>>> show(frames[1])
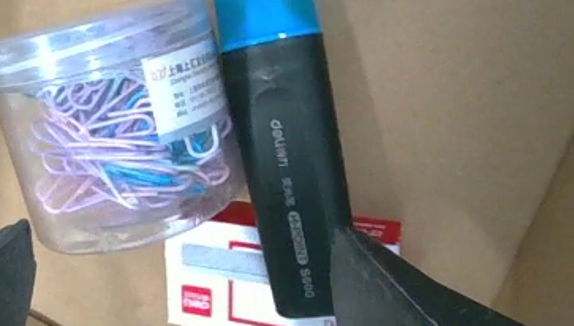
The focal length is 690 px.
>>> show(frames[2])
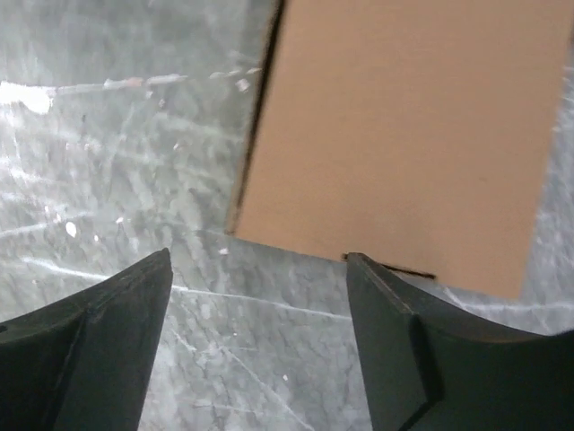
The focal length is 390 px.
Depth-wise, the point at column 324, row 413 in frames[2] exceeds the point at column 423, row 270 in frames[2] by 5.2 centimetres.
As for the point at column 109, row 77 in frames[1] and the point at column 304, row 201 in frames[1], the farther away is the point at column 304, row 201 in frames[1].
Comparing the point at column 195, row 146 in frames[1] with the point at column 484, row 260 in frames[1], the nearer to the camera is the point at column 195, row 146 in frames[1].
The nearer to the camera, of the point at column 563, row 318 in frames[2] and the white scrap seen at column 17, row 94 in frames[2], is the white scrap seen at column 17, row 94 in frames[2].
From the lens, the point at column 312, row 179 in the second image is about 20.8 centimetres away.
